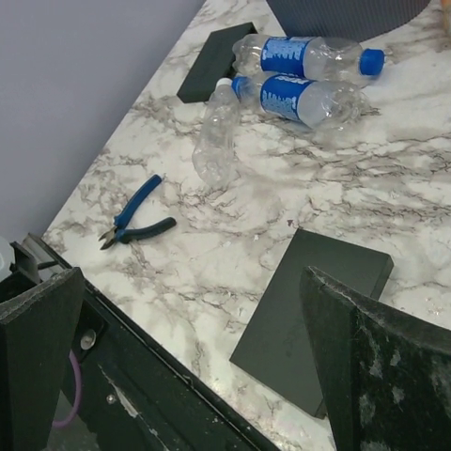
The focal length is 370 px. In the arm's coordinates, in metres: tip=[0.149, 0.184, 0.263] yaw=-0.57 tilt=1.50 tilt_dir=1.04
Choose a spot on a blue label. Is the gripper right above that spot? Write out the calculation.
Blue label: pixel (281, 91)
Spot straight below the gripper: (354, 388)
Error right in the image ≈ 0.008 m (measured in the arm's xy plane; from this camera angle, the point appears left of the landing spot)
Error up in the image ≈ 0.346 m
Image right, in the arm's axes = (cos(yaw), sin(yaw)) = (cos(-0.57), sin(-0.57)) = (0.842, -0.540)
Image up, in the arm's axes = (-sin(yaw), cos(yaw)) = (0.540, 0.842)
Move = error right · image right + error up · image up = 0.008 · (0.842, -0.540) + 0.346 · (0.540, 0.842) = (0.194, 0.287) m
Target = tip + move = (0.149, 0.184) + (0.194, 0.287) = (0.343, 0.471) m
Distance to move = √(0.194² + 0.287²) = 0.346 m
Lined up (within 0.02 m)? 0.346 ≥ 0.02, so no
